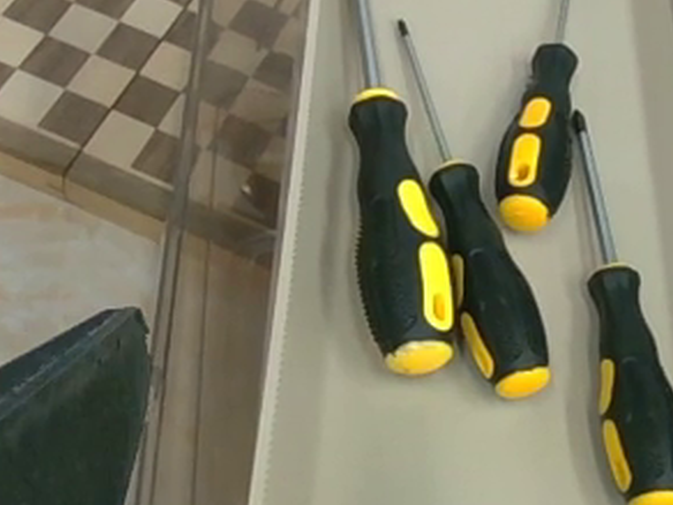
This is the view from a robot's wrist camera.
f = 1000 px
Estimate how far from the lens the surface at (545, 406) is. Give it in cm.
Depth: 31.4 cm.
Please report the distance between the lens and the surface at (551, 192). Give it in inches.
I'd say 13.2 in.
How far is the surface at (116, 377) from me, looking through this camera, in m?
Maybe 0.139 m.
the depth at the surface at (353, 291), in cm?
Its depth is about 32.2 cm.
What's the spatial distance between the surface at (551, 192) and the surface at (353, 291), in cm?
Around 7.6 cm.
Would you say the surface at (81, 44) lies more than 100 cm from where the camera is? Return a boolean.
False
